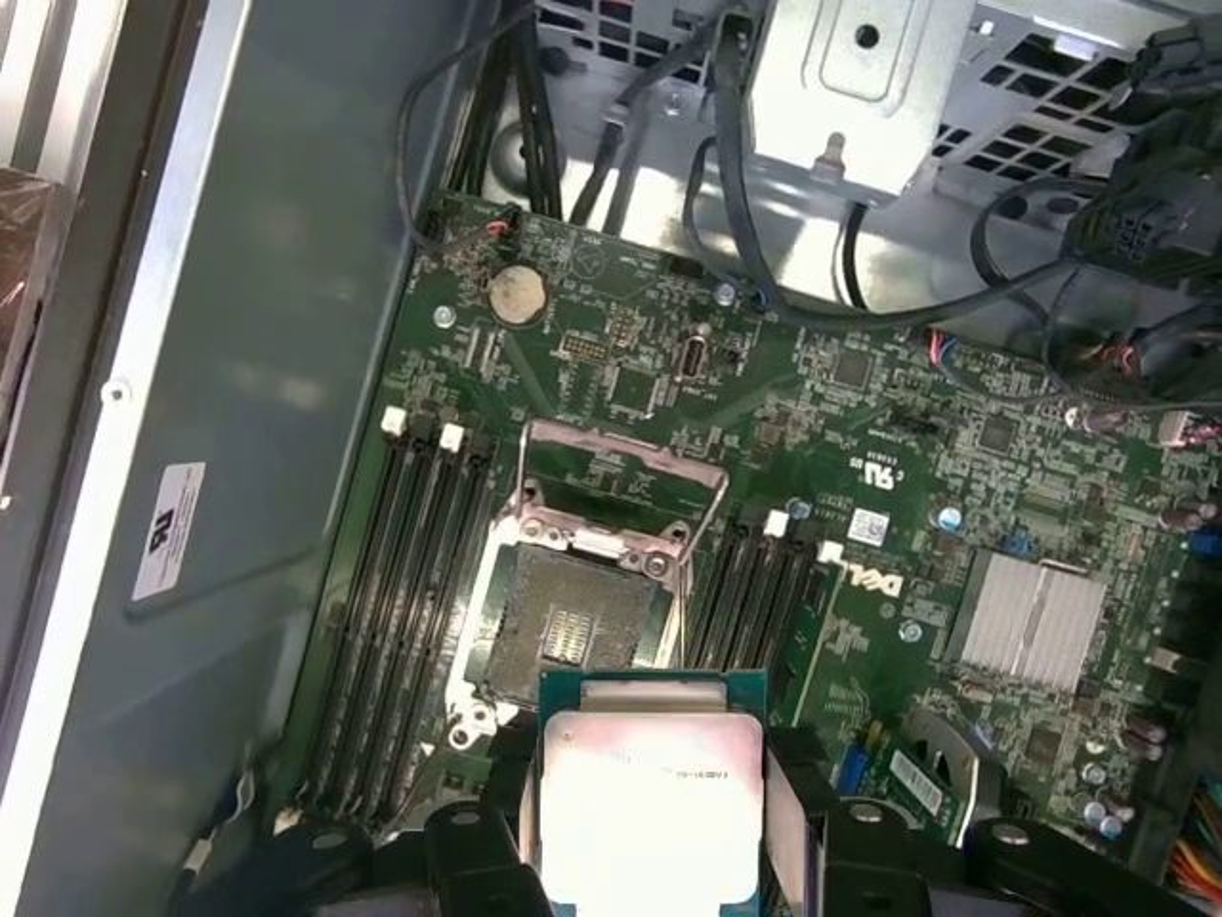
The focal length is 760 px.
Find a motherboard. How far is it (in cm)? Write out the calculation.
Pixel: (940, 558)
Edge pixels: (349, 494), (1174, 705)
Size in pixels = sqrt((1174 - 349)**2 + (705 - 494)**2) = 852 px
Real size ~ 31.6 cm
Distance = focal length * real size / size in pixels = 760 * 31.6 / 852 = 28.2 cm
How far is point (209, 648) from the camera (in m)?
0.204
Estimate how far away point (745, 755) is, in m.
0.142
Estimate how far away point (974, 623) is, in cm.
26.9
